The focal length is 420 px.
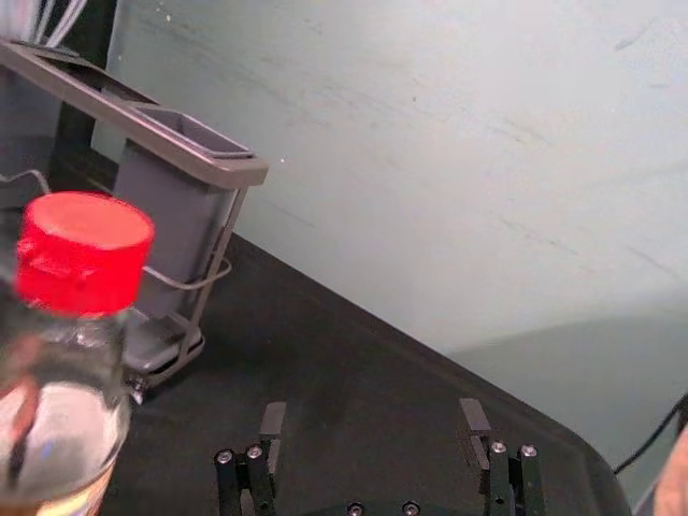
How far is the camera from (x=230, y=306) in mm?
402

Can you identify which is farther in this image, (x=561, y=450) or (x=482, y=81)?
(x=482, y=81)

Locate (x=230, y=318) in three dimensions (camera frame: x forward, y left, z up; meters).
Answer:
(0.387, 0.103, -0.055)

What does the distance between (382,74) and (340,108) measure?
0.091m

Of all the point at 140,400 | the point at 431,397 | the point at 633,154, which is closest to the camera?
the point at 140,400

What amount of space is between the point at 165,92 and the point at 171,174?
71.0 centimetres

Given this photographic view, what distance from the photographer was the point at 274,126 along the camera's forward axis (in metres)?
0.794

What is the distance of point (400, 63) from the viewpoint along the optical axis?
27.68 inches

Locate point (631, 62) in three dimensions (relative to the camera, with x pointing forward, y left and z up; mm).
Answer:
(616, -423, 288)

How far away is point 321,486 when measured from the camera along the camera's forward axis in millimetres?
283

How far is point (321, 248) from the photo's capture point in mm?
831

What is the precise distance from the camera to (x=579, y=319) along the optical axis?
73.1cm

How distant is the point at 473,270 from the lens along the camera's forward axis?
76.0 centimetres

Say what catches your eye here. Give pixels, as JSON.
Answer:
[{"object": "dark cable", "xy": [654, 438]}]

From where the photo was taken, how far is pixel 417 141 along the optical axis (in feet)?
2.392

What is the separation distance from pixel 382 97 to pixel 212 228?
0.544m

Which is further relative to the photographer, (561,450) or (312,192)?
(312,192)

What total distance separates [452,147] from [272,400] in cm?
54.7
